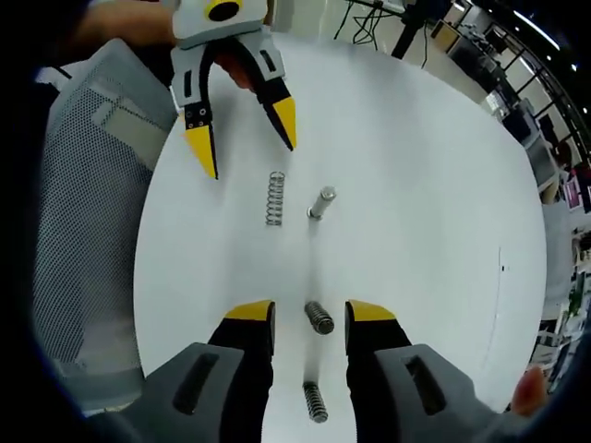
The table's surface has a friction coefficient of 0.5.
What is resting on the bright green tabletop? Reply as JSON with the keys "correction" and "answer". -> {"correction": "The tabletop is white, not bright green.", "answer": "Several small parts, including coiled springs"}
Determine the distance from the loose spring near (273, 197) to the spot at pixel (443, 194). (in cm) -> 23.6 centimetres
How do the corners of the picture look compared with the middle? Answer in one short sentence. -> The corners are dark, while the middle is brightly lit.
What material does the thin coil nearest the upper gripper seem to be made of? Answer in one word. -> Metal
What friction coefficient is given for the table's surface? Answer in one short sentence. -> The table's surface has a friction coefficient of 0.5.
